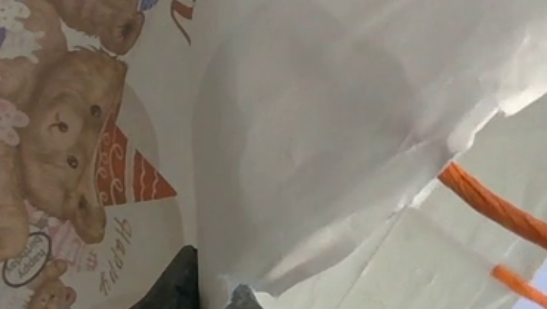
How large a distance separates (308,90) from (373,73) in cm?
1.5

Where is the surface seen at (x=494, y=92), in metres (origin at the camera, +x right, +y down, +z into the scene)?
(0.049, -0.014, 0.146)

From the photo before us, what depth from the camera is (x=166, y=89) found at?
17.8 cm

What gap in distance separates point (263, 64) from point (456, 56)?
0.144 feet

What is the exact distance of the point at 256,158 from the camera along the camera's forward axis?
0.475 ft

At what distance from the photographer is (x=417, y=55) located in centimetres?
15.0

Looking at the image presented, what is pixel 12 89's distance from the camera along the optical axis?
208 millimetres

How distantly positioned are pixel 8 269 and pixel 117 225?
0.142 feet

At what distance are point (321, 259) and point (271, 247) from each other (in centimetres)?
1.1

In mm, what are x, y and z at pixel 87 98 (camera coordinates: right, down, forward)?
(-58, -17, 195)

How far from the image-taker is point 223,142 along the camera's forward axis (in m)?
0.148

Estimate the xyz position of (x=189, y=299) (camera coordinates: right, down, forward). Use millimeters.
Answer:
(-15, 25, 109)

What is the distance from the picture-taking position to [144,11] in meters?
0.188

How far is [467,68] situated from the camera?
148mm

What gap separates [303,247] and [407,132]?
3.5cm

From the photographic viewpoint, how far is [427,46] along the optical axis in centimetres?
15.0

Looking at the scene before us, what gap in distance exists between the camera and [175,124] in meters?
0.175

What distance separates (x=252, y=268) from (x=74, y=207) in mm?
79
